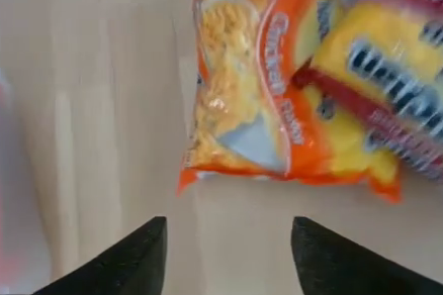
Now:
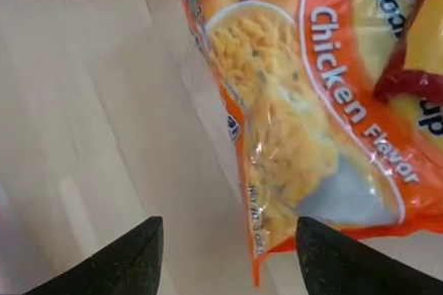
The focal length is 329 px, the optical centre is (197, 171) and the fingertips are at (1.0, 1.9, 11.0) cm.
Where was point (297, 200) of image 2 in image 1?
[221, 133]
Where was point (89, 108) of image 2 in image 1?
[99, 47]
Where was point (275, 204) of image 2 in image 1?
[206, 134]
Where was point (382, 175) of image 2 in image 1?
[282, 135]
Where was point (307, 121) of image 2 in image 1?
[245, 85]
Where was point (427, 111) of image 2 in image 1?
[324, 101]
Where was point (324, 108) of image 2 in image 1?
[258, 80]
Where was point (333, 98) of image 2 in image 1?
[267, 76]
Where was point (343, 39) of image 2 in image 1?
[286, 39]
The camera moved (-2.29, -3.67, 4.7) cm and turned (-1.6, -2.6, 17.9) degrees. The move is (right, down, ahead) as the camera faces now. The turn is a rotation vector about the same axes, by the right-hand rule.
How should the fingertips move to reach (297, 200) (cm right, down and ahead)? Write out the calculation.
Same point in image 1: (221, 133)
Lens distortion: small
With the camera's turn undone = (221, 133) rotated by (1.6, 2.6, -17.9) degrees = (222, 116)
Disparity in y = 116 − 200 = -84 px
Pixels from centre = 116 − 171 = -55 px
Depth = (focal length × move down − pixels from centre × move ahead) ÷ disparity = (329 × (-3.67) − (-55) × 4.7) ÷ (-84) = (-1207.43 − (-258.5)) ÷ (-84) = -948.93 ÷ (-84) = 11.3 cm
Right of the camera = (x − centre x) × depth ÷ focal length = (297 − 197) × 11.3 ÷ 329 = 3.4 cm
Down from the camera = (y − centre y) × depth ÷ focal length = (200 − 171) × 11.3 ÷ 329 = 1.0 cm
From the fingertips = (right, down, depth) − fingertips = (3.4, 1.0, 11.3) − (1.0, 1.9, 11.0) = (2.4, -0.9, 0.3) cm
Is that point where the fingertips would close? maybe
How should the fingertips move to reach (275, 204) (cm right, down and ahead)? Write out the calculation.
Same point in image 1: (206, 134)
Lens distortion: small
With the camera's turn undone = (206, 134) rotated by (1.6, 2.6, -17.9) degrees = (207, 121)
Disparity in y = 121 − 204 = -83 px
Pixels from centre = 121 − 171 = -50 px
Depth = (focal length × move down − pixels from centre × move ahead) ÷ disparity = (329 × (-3.67) − (-50) × 4.7) ÷ (-83) = (-1207.43 − (-235)) ÷ (-83) = -972.43 ÷ (-83) = 11.7 cm
Right of the camera = (x − centre x) × depth ÷ focal length = (275 − 197) × 11.7 ÷ 329 = 2.8 cm
Down from the camera = (y − centre y) × depth ÷ focal length = (204 − 171) × 11.7 ÷ 329 = 1.2 cm
From the fingertips = (right, down, depth) − fingertips = (2.8, 1.2, 11.7) − (1.0, 1.9, 11.0) = (1.8, -0.7, 0.7) cm
Is that point where the fingertips would close? maybe
